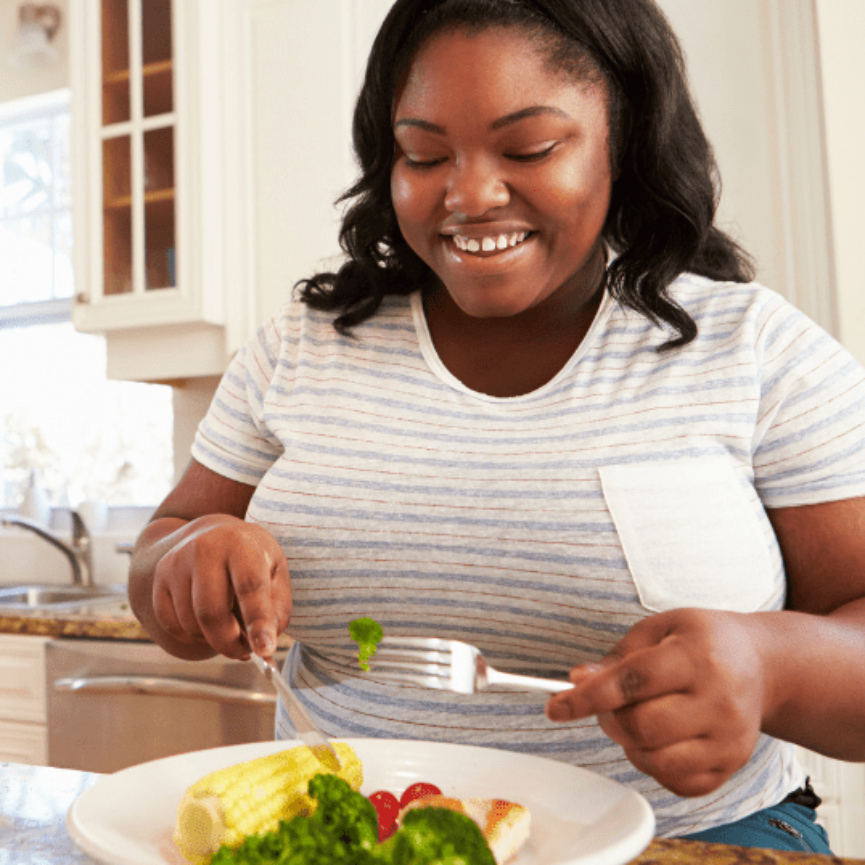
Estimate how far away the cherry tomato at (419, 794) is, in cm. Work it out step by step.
Edges: (399, 803), (440, 789)
True size ≈ 2.9 cm
Size in pixels = √((440 − 399)² + (803 − 789)²) = 43 px
Focal length ≈ 930 px
Depth = focal length × true size / size in pixels = 930 × 2.9 / 43 = 62.7 cm
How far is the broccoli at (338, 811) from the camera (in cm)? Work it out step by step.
Edges: (308, 785), (378, 836)
True size ≈ 5.0 cm
Size in pixels = √((378 − 308)² + (836 − 785)²) = 87 px
Depth = focal length × true size / size in pixels = 930 × 5.0 / 87 = 53.4 cm
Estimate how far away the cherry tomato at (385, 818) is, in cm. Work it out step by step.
Edges: (378, 790), (390, 837)
True size ≈ 3.1 cm
Size in pixels = √((390 − 378)² + (837 − 790)²) = 49 px
Depth = focal length × true size / size in pixels = 930 × 3.1 / 49 = 58.8 cm
